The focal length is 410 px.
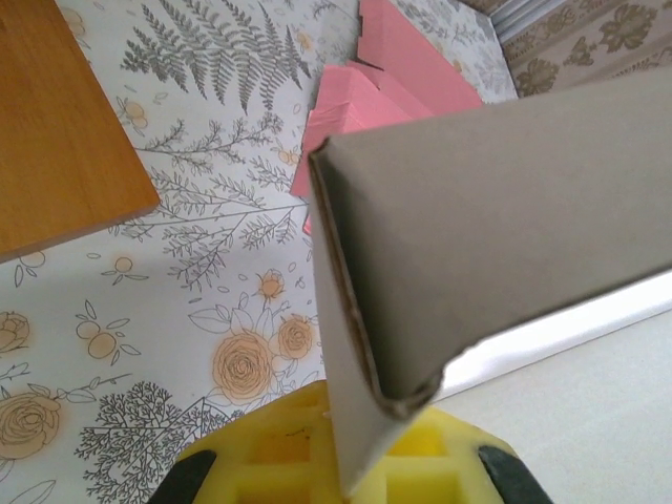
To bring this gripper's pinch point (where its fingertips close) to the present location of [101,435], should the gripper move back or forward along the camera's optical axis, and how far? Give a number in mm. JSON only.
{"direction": "forward", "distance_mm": 97}

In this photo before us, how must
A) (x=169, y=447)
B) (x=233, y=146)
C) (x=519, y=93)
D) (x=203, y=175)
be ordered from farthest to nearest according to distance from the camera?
(x=519, y=93)
(x=233, y=146)
(x=203, y=175)
(x=169, y=447)

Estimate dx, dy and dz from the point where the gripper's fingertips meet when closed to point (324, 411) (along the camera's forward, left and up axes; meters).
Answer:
(-0.019, 0.004, 0.005)

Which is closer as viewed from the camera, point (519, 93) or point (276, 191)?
point (276, 191)

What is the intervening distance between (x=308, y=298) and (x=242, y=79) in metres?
0.169

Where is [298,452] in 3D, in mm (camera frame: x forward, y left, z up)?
(71, 7, -35)

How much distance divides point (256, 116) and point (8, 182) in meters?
0.165

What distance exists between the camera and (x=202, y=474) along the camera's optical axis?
58 millimetres

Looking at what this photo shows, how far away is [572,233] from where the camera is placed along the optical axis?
47mm

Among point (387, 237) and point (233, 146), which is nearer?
point (387, 237)

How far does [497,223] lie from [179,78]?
27.4 centimetres

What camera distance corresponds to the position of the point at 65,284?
197 millimetres

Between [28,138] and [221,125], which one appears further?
[221,125]

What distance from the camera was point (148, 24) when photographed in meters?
0.262

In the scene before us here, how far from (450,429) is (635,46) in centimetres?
76.6

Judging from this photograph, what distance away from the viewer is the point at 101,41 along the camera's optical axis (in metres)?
0.239

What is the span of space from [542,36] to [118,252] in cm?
76.4

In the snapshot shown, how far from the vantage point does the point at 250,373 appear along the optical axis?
0.247 meters

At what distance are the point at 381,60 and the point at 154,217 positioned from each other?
0.862 ft

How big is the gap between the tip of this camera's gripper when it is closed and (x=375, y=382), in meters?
0.051

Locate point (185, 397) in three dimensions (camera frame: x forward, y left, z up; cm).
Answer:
(21.9, 8.3, -7.8)

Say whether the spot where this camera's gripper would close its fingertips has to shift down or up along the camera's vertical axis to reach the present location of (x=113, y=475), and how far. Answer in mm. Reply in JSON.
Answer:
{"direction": "down", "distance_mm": 70}

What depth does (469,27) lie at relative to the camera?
62.3 cm

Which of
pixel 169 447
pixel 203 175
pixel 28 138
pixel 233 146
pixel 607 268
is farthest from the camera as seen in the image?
pixel 233 146

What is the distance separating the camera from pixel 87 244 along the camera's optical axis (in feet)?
0.680

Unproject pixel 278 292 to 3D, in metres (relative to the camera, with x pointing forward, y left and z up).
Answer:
(0.275, 0.041, -0.027)

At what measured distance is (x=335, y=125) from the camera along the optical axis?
1.058 ft
